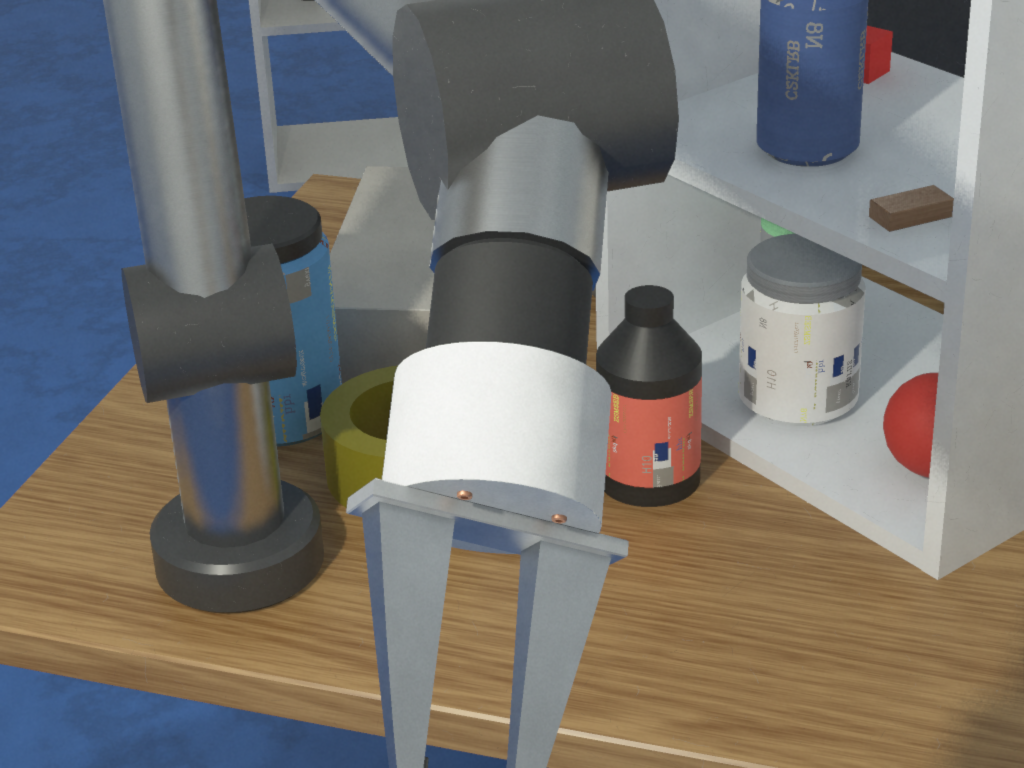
distance from camera to the block seen at (x=911, y=208)? -> 1117 millimeters
Compare the depth of the surface at (x=880, y=305) and the surface at (x=422, y=429); which is closer to the camera? -> the surface at (x=422, y=429)
What's the as-the-crow-flies distance from the block seen at (x=911, y=208) to the surface at (x=995, y=375)? -> 106 millimeters
What's the camera depth reading for the bottle seen at (x=652, y=403)? -> 1191 millimeters
Measure the jar seen at (x=800, y=331) to the bottle seen at (x=652, y=403), straight line. -> 117 millimeters
The surface at (x=987, y=139) or the jar seen at (x=800, y=331): which one is nearer the camera? -> the surface at (x=987, y=139)
Distance of the surface at (x=992, y=418) from the lens? -> 1124 millimeters
